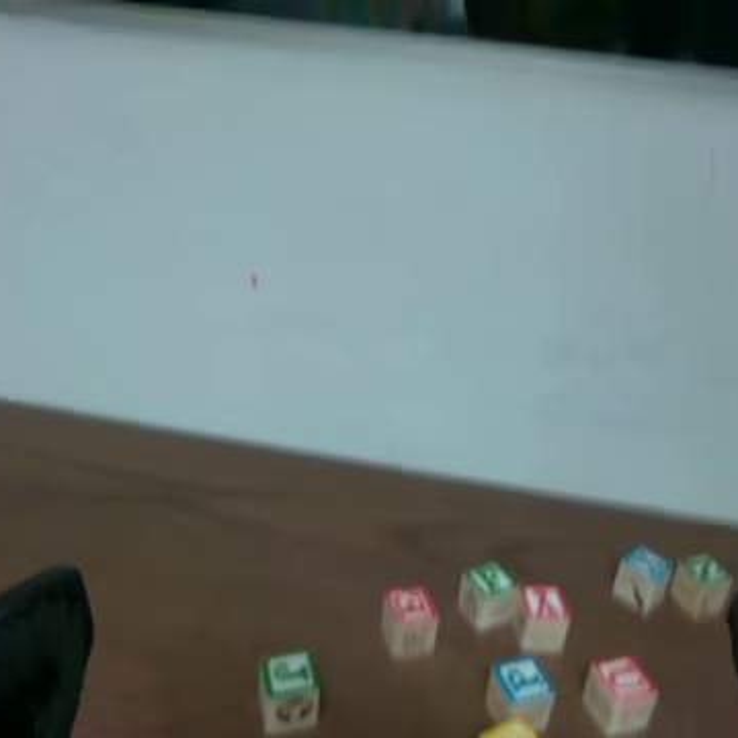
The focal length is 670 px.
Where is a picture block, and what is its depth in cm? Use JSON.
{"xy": [644, 570], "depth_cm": 50.1}
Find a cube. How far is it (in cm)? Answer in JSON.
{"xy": [408, 603], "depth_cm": 44.5}
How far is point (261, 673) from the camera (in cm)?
38.3
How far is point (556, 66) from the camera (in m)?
0.50
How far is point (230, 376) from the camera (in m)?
0.64
